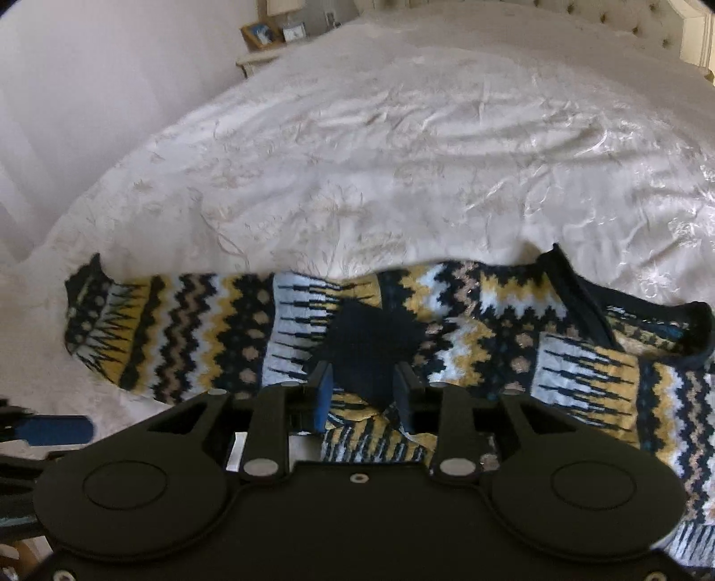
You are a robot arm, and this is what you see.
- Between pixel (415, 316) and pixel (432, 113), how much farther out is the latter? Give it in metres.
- 0.188 m
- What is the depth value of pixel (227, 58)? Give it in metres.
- 1.243 m
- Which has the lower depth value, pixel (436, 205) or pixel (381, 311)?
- pixel (381, 311)
